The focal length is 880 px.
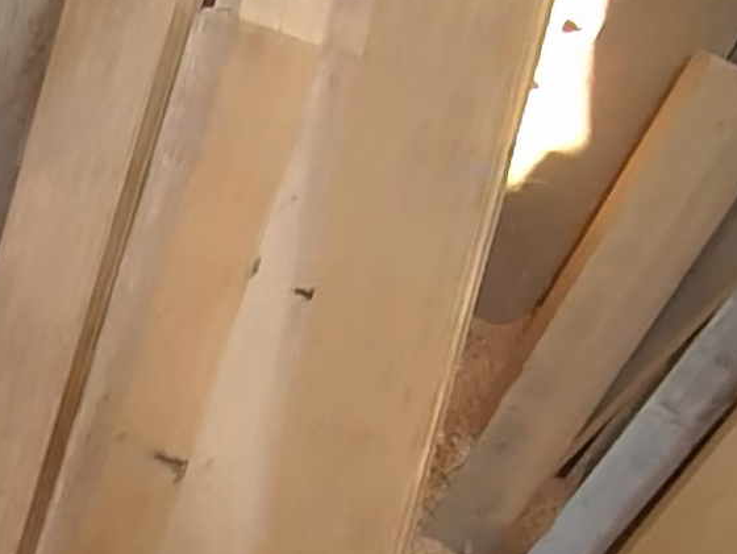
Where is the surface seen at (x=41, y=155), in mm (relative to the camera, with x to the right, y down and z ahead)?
(-283, -105, 766)

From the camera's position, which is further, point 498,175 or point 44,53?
point 44,53

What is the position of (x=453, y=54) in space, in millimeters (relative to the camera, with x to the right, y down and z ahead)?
(54, -140, 554)

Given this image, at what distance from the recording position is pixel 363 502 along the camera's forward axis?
643 mm

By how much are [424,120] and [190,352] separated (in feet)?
0.874

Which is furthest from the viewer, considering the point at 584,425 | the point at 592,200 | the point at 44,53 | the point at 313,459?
the point at 584,425

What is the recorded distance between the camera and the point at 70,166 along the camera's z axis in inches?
29.60

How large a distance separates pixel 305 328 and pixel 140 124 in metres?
0.218

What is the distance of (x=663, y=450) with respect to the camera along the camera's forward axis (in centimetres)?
94.8

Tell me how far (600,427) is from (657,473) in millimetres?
80

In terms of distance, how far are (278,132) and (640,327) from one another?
0.440m

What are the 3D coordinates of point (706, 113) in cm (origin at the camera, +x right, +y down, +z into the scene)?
(29.7, -14.4, 77.2)

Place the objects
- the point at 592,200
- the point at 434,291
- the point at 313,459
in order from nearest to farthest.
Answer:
1. the point at 434,291
2. the point at 313,459
3. the point at 592,200

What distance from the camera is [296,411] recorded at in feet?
2.229

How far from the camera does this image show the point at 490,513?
986 millimetres

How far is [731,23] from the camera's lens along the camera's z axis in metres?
0.787

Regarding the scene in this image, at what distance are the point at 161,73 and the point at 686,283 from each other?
0.544 meters

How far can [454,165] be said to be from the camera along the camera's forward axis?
0.574 metres

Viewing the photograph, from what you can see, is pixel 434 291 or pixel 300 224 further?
pixel 300 224

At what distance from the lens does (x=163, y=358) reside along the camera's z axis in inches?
27.59

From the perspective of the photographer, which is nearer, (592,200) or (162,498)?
(162,498)

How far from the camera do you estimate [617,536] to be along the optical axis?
3.285ft

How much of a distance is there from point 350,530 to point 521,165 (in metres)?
0.375
